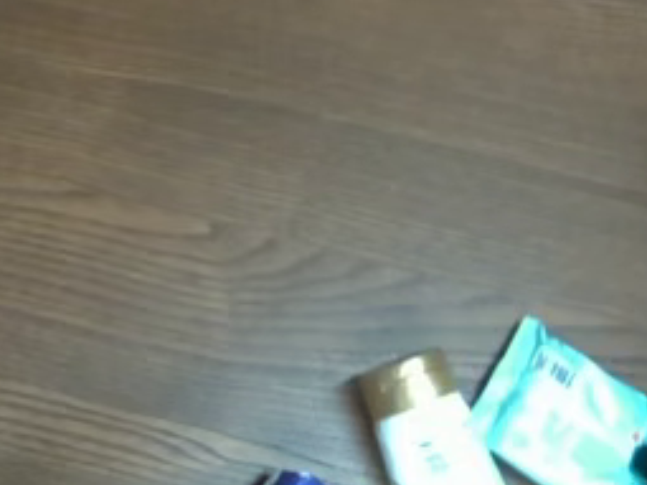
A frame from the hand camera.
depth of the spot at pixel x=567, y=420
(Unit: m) 0.472 m.
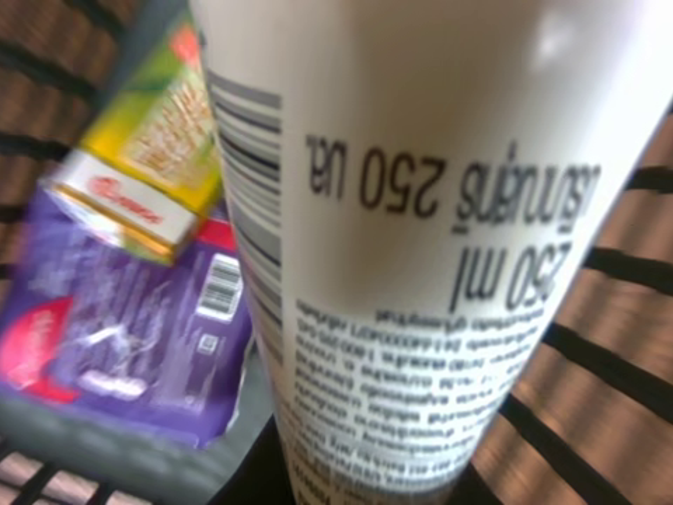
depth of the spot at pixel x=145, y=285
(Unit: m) 0.229 m.
